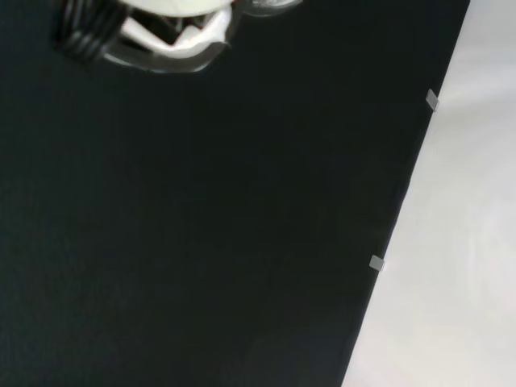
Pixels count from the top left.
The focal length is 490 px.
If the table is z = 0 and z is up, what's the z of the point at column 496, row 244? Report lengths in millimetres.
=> 154
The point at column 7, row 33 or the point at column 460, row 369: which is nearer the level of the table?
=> point at column 7, row 33
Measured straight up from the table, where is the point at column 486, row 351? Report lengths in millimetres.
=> 182
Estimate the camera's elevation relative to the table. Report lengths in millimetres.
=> 312
